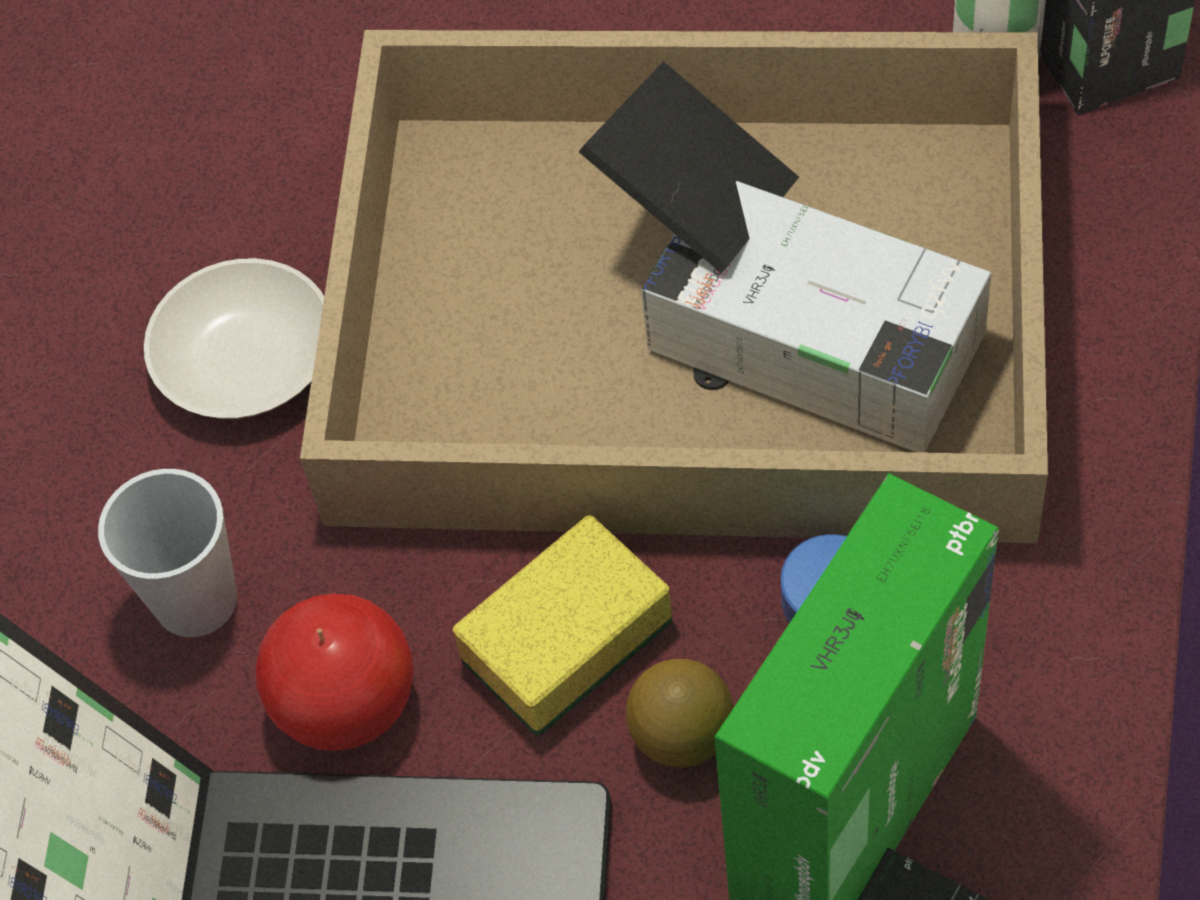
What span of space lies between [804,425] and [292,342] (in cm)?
30.7

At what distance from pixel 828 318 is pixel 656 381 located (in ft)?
0.390

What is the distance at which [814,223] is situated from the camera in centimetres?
143.4

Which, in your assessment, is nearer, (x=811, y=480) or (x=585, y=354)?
(x=811, y=480)

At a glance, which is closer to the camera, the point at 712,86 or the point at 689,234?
the point at 689,234

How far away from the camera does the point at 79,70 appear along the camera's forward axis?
5.329 feet

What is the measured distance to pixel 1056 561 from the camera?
1390mm

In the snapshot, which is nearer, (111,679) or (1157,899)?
(1157,899)

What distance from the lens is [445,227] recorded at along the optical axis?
60.40 inches

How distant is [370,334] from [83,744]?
349mm

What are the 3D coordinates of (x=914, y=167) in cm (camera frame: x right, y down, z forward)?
(19.0, -17.1, 153.1)

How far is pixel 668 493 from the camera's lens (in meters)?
1.377

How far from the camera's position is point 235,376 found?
1489mm

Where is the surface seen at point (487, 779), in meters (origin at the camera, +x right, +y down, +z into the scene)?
(-0.059, 0.174, 1.337)

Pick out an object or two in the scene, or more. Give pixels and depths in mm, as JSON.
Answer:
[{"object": "box", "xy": [824, 318], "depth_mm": 1401}, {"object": "sponge", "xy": [563, 624], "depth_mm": 1348}]

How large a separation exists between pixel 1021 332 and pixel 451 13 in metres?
0.458

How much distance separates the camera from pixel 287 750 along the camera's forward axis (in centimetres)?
136.6

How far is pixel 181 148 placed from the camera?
1585 millimetres
